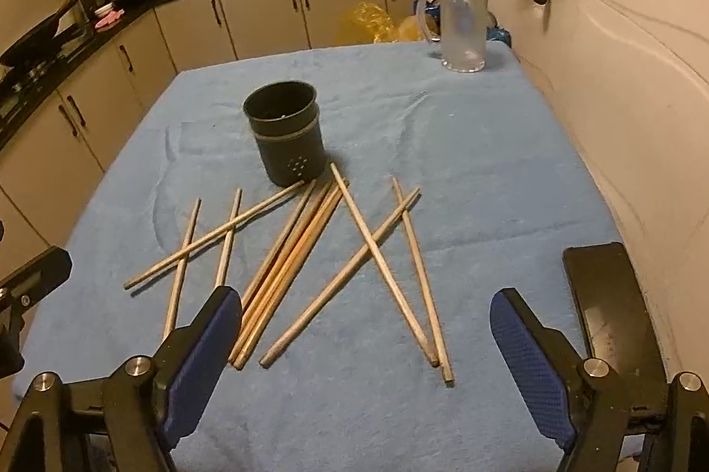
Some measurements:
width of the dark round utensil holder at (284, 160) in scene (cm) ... 7.0
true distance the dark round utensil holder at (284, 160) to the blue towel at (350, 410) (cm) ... 26.3
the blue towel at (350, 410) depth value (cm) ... 24.3
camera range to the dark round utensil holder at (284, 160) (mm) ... 394
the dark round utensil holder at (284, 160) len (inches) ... 4.6
